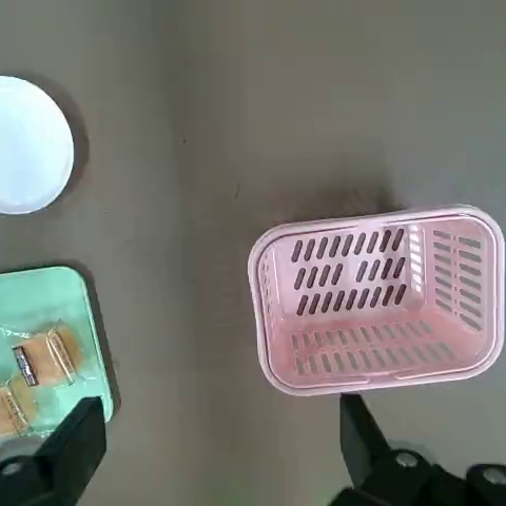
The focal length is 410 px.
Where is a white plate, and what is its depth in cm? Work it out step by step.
Position in the image: (6, 132)
Endpoints: (7, 77), (7, 213)
Span in pixels = 213 - 77 = 136 px
True span ≈ 18.4 cm
Depth = focal length × true span / span in pixels = 410 × 18.4 / 136 = 55.5 cm
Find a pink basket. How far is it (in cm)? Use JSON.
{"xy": [381, 300], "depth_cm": 60.1}
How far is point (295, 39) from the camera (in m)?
0.535
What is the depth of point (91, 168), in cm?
57.7
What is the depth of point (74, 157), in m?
0.574
